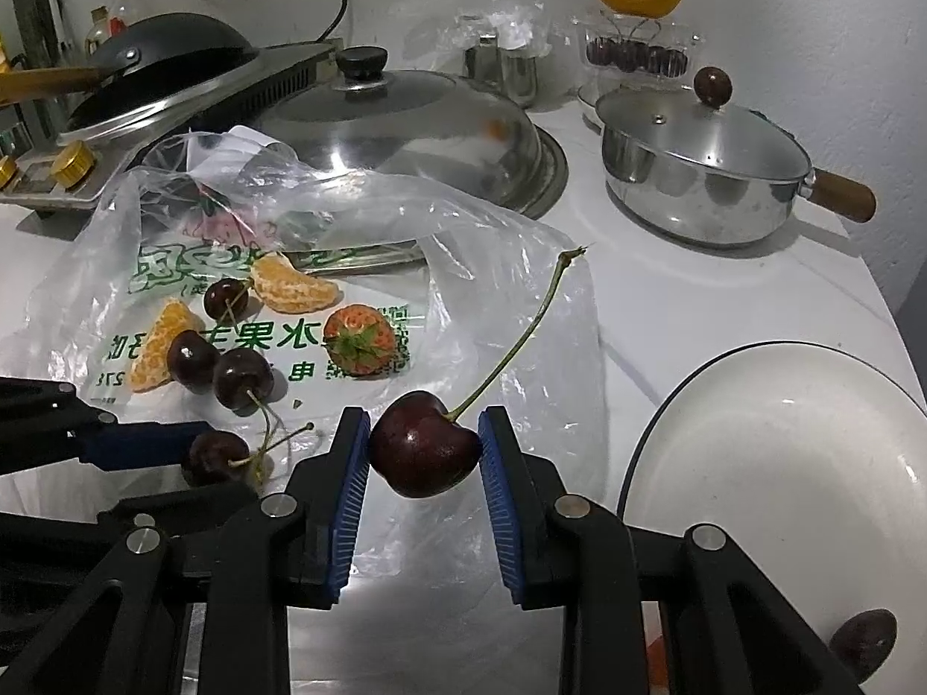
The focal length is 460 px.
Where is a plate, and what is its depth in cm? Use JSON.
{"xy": [802, 453], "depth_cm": 14.1}
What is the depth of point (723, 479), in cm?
14.3
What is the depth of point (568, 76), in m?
0.496
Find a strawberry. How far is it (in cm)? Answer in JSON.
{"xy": [360, 341], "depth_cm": 19.6}
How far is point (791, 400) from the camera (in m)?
0.155
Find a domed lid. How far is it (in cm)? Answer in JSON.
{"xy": [407, 138], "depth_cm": 30.2}
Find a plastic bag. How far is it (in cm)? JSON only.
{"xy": [504, 274], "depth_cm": 18.4}
